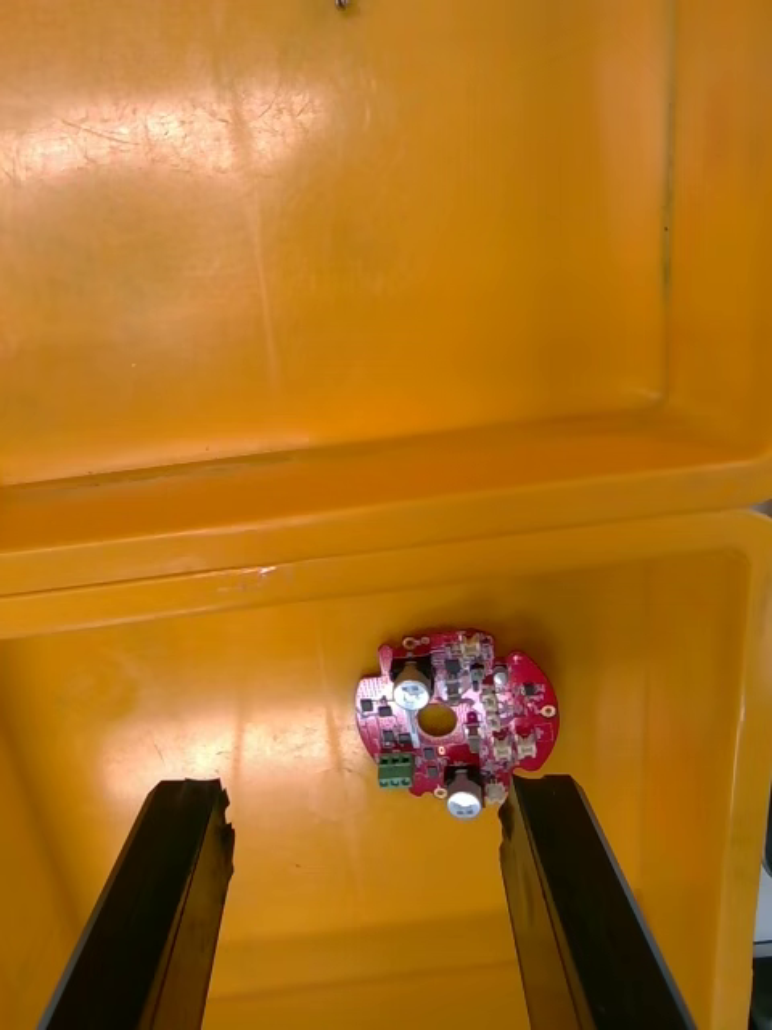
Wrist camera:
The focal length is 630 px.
Q1. need width of the round red circuit board
Answer in centimetres.
A1. 9.1 centimeters

